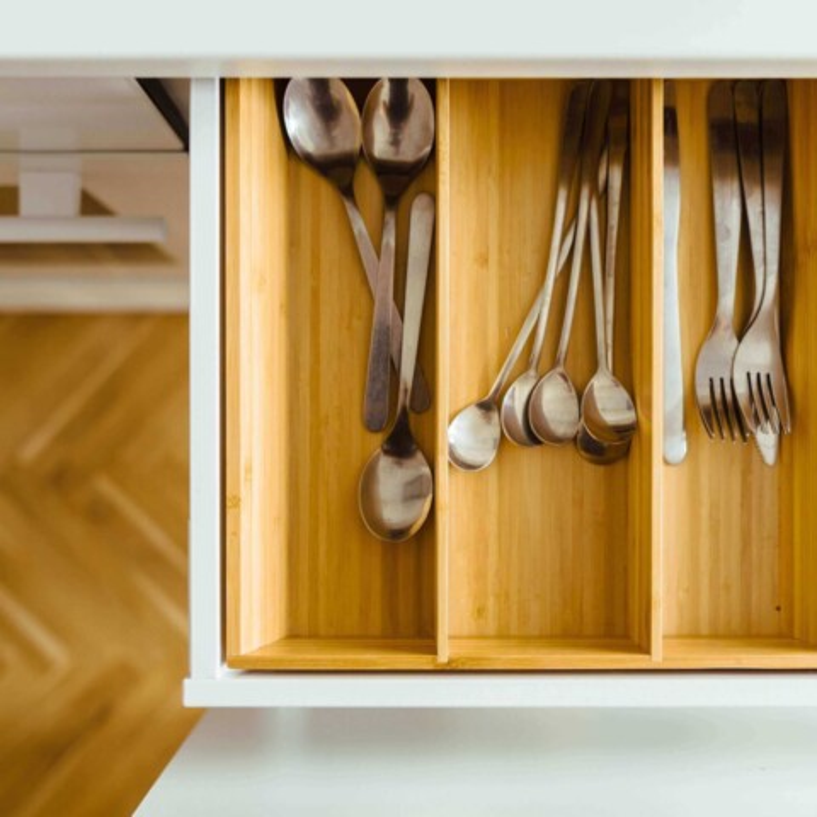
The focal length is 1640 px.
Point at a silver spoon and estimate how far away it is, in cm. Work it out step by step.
Location: (559, 218)
Edge pixels: (518, 443), (582, 82)
Apparent size = √((582 − 518)² + (443 − 82)²) = 367 px
True size ≈ 20.5 cm
Depth = focal length × true size / apparent size = 1640 × 20.5 / 367 = 91.6 cm
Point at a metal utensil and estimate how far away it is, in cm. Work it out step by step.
Location: (671, 290)
Edge pixels: (668, 82), (674, 463)
Apparent size = √((674 − 668)² + (463 − 82)²) = 381 px
True size ≈ 21.1 cm
Depth = focal length × true size / apparent size = 1640 × 21.1 / 381 = 90.8 cm
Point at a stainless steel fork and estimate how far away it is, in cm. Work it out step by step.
Location: (725, 269)
Edge pixels: (719, 436), (725, 82)
Apparent size = √((725 − 719)² + (436 − 82)²) = 354 px
True size ≈ 19.6 cm
Depth = focal length × true size / apparent size = 1640 × 19.6 / 354 = 90.8 cm
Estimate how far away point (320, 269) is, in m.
0.924
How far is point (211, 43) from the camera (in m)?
0.781
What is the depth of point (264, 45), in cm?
78.1
